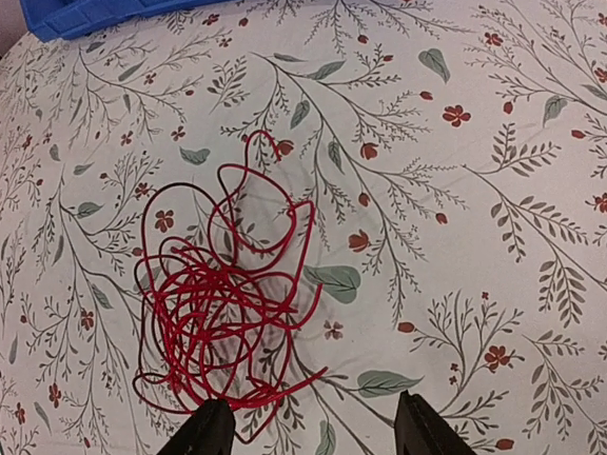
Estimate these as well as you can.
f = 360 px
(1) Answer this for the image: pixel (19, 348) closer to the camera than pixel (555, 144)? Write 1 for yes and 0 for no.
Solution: 0
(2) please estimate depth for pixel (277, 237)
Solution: About 8.1 inches from the camera.
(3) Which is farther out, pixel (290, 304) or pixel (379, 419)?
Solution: Looks like pixel (290, 304).
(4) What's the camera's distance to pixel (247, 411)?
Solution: Roughly 7.0 inches.
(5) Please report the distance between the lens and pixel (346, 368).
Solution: Approximately 6.8 inches.
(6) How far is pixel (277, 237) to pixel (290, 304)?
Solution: Estimated: 1.6 inches.
